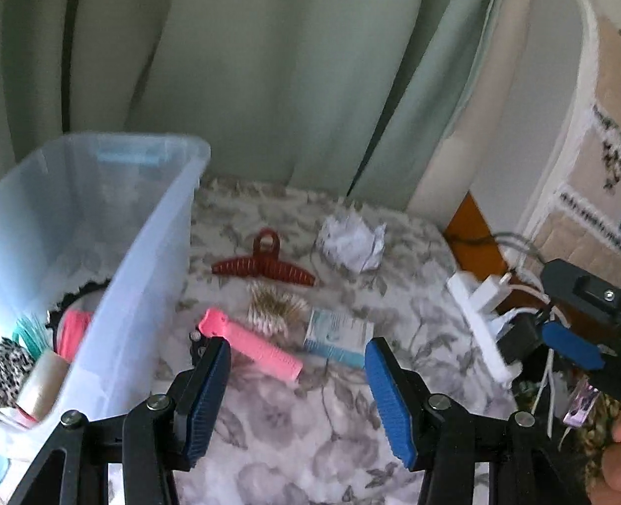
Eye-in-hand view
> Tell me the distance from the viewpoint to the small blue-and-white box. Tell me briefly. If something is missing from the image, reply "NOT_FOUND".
Maybe 31.1 centimeters.
